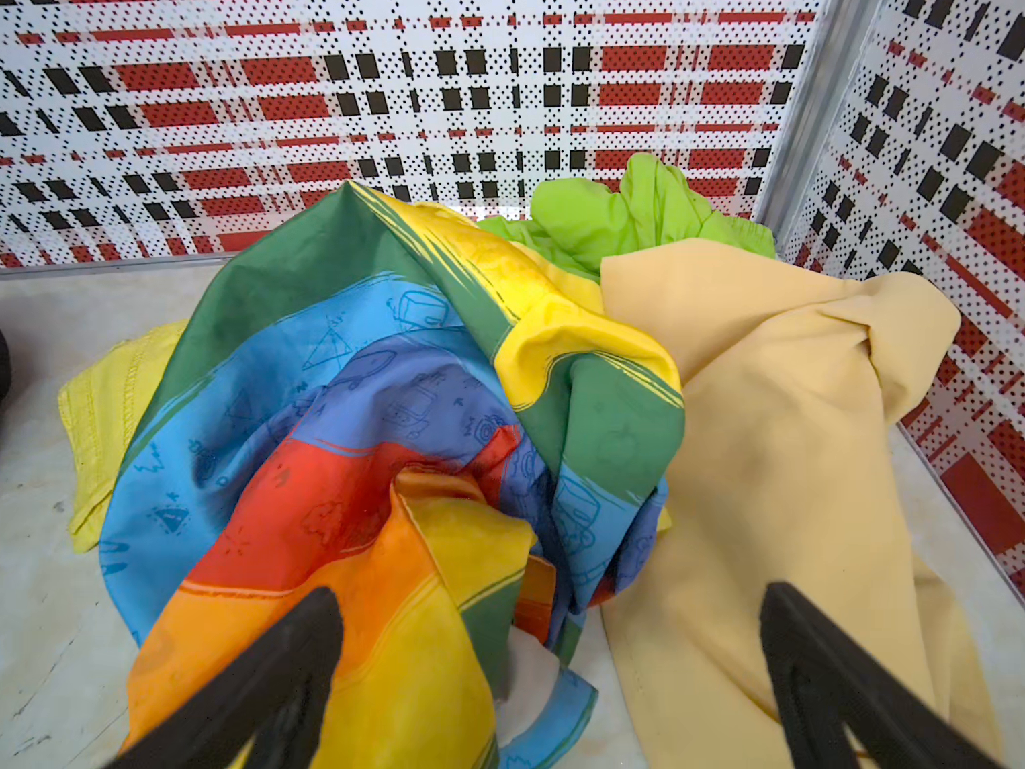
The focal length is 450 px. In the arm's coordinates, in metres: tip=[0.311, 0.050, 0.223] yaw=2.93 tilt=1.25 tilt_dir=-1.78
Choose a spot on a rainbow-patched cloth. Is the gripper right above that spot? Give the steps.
Rainbow-patched cloth: at (411, 432)
Where the gripper would land: (551, 728)
Offset right in the image ≈ -0.064 m
Offset up in the image ≈ 0.095 m
Image right, in the arm's axes = (cos(yaw), sin(yaw)) = (cos(2.93), sin(2.93)) = (-0.978, 0.210)
Image up, in the arm's axes = (-sin(yaw), cos(yaw)) = (-0.210, -0.978)
Move = offset right × image right + offset up × image up = -0.064 × (-0.978, 0.210) + 0.095 × (-0.210, -0.978) = (0.043, -0.106) m
New position = tip + move = (0.311, 0.050) + (0.043, -0.106) = (0.354, -0.056) m
Length of the move = √(0.043² + (-0.106)²) = 0.114 m
Lined up (within 0.02 m)? 0.114 ≥ 0.02, so no
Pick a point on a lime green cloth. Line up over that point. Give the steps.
Lime green cloth: at (586, 223)
Where the gripper would land: (551, 728)
Offset right in the image ≈ 0.035 m
Offset up in the image ≈ 0.356 m
Image right, in the arm's axes = (cos(yaw), sin(yaw)) = (cos(2.93), sin(2.93)) = (-0.978, 0.210)
Image up, in the arm's axes = (-sin(yaw), cos(yaw)) = (-0.210, -0.978)
Move = offset right × image right + offset up × image up = 0.035 × (-0.978, 0.210) + 0.356 × (-0.210, -0.978) = (-0.109, -0.341) m
New position = tip + move = (0.311, 0.050) + (-0.109, -0.341) = (0.202, -0.291) m
Length of the move = √((-0.109)² + (-0.341)²) = 0.358 m
Lined up before moving (within 0.02 m)? 0.358 ≥ 0.02, so no
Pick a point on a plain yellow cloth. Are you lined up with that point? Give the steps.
Plain yellow cloth: at (805, 354)
Where the gripper would land: (551, 728)
Offset right in the image ≈ 0.151 m
Offset up in the image ≈ 0.156 m
Image right, in the arm's axes = (cos(yaw), sin(yaw)) = (cos(2.93), sin(2.93)) = (-0.978, 0.210)
Image up, in the arm's axes = (-sin(yaw), cos(yaw)) = (-0.210, -0.978)
Move = offset right × image right + offset up × image up = 0.151 × (-0.978, 0.210) + 0.156 × (-0.210, -0.978) = (-0.180, -0.121) m
New position = tip + move = (0.311, 0.050) + (-0.180, -0.121) = (0.131, -0.071) m
Length of the move = √((-0.180)² + (-0.121)²) = 0.217 m
Lined up (within 0.02 m)? 0.217 ≥ 0.02, so no
